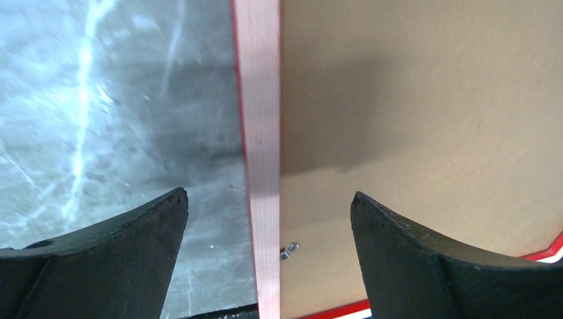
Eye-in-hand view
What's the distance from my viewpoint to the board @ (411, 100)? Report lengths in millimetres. 152
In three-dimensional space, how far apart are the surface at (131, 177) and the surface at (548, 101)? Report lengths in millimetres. 249
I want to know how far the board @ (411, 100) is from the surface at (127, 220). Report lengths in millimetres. 144
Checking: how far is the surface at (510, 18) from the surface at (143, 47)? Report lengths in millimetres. 170
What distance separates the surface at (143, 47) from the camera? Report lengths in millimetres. 115
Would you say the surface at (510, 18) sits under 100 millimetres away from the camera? No
